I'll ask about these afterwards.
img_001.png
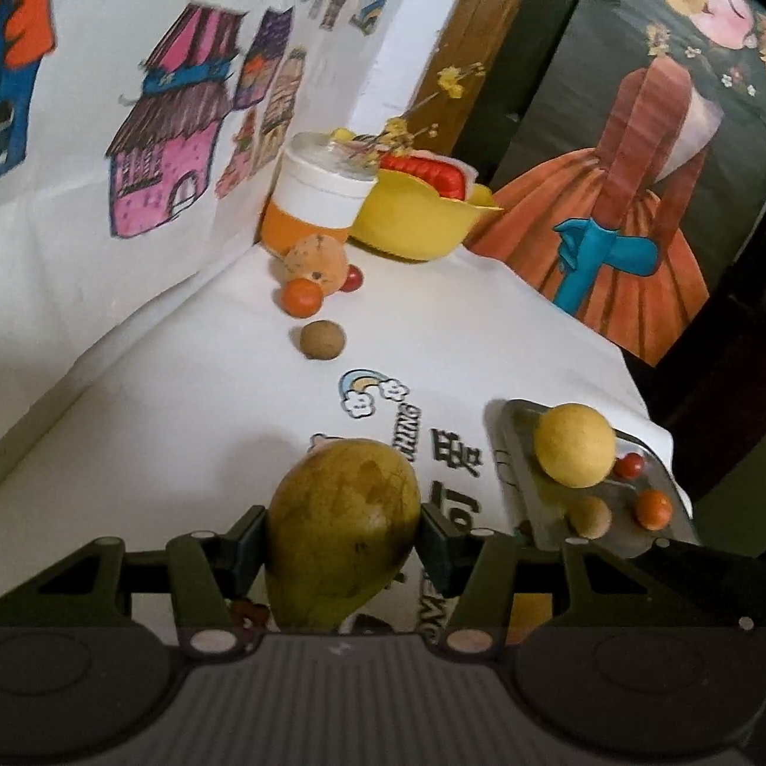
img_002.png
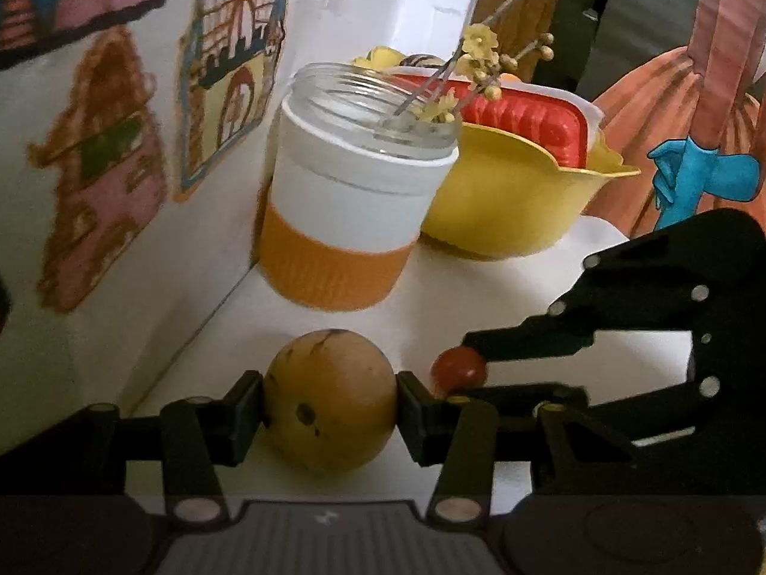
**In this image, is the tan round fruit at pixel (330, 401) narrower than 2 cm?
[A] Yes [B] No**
B

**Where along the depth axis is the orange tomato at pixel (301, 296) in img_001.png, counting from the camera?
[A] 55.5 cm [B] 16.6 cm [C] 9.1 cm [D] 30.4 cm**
D

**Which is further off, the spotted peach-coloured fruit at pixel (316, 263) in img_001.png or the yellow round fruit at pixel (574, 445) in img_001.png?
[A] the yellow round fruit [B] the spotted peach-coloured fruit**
B

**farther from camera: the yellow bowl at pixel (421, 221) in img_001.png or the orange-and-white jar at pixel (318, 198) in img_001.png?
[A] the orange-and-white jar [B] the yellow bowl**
B

